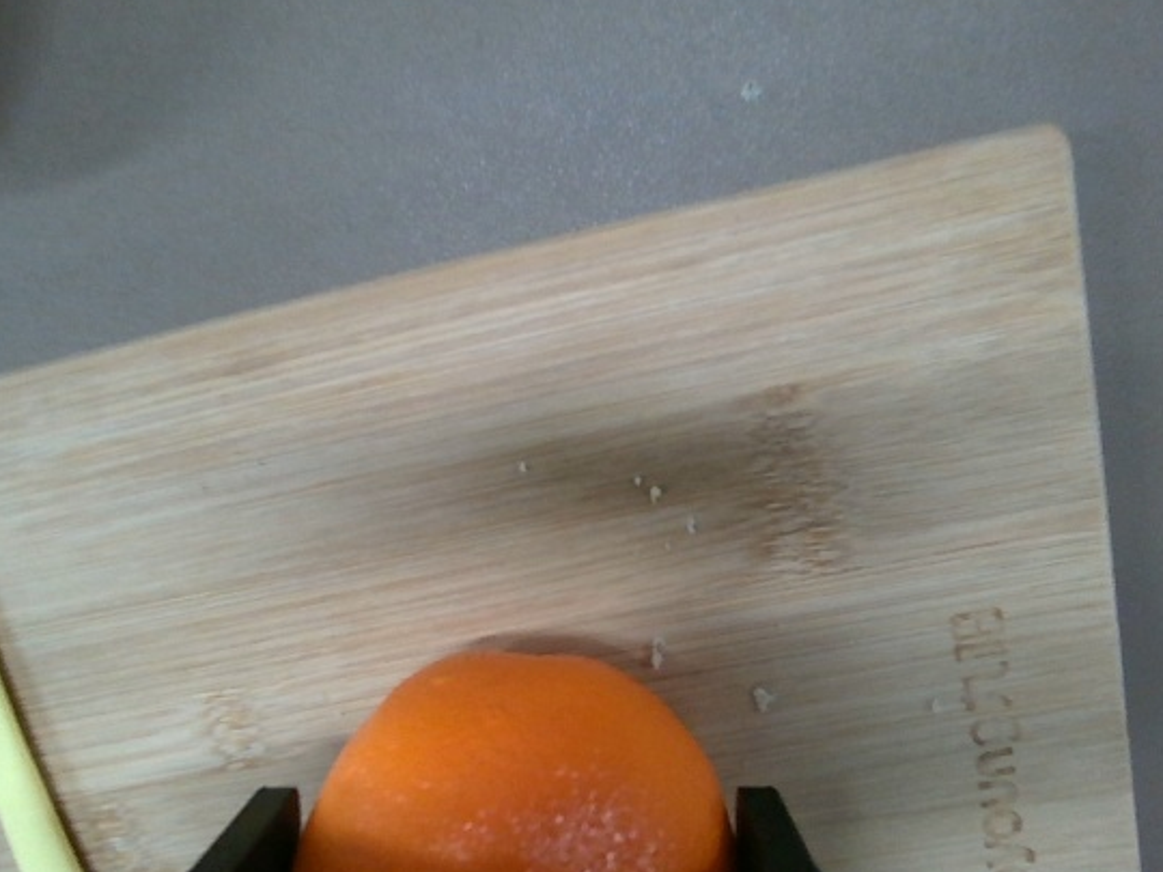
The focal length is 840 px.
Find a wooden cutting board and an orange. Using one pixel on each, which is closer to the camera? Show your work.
Wooden cutting board: pixel (735, 403), depth ~ 15.3 cm
Orange: pixel (522, 836), depth ~ 12.1 cm
Comparison: 12.1 < 15.3
Closer to the camera: orange
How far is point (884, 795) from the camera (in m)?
0.168
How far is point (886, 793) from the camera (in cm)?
16.8
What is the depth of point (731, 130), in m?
0.156
